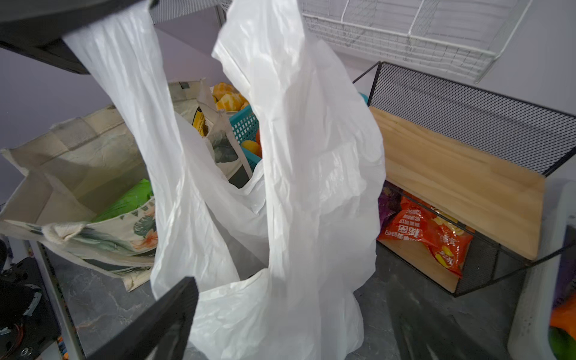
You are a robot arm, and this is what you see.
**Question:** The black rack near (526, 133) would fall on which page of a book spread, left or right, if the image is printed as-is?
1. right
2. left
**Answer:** 1

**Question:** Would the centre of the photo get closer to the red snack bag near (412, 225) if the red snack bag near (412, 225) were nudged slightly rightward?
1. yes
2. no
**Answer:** 2

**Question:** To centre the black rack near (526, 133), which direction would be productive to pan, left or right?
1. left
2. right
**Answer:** 2

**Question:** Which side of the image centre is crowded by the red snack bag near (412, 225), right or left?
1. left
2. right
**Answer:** 2

